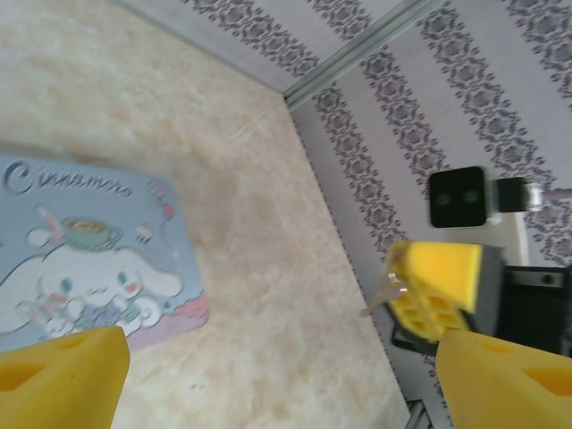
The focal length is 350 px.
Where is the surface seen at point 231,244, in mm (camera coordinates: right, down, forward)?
(-62, 34, 446)

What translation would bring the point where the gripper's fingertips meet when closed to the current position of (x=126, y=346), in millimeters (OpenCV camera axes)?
(-43, 1, 2)

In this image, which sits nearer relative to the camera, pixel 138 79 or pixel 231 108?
pixel 138 79

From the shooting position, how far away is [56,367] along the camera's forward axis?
69mm

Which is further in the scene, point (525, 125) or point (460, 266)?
point (525, 125)

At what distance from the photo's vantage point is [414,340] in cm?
20.8

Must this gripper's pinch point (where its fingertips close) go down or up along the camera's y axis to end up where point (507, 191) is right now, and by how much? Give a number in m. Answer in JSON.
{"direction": "up", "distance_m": 0.051}

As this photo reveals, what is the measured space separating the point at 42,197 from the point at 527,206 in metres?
0.30

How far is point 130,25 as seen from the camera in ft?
1.55

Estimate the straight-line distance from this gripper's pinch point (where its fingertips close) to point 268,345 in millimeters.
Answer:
349

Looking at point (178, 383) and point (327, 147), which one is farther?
point (327, 147)

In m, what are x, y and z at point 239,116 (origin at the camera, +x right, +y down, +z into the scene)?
(-0.070, -0.173, 0.604)

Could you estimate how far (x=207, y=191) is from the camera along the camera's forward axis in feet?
1.49

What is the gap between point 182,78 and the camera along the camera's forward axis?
1.699ft

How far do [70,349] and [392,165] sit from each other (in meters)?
0.74

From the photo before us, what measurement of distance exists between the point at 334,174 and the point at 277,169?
0.747 feet

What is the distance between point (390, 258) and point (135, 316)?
0.530 feet

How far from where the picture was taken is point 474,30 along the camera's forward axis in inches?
26.04

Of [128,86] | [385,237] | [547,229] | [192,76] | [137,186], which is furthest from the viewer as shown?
[385,237]

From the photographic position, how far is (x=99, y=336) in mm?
84

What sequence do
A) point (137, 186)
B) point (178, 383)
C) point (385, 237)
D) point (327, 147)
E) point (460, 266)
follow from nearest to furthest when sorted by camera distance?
point (460, 266), point (137, 186), point (178, 383), point (385, 237), point (327, 147)

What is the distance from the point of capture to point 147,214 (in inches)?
10.48

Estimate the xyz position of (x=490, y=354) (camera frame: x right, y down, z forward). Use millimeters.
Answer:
(45, 30, 75)

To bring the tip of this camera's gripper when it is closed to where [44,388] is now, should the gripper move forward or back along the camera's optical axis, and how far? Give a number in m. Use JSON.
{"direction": "back", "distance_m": 0.030}

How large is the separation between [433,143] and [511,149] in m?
0.13

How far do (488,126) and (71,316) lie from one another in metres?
0.71

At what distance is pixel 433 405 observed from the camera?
681 millimetres
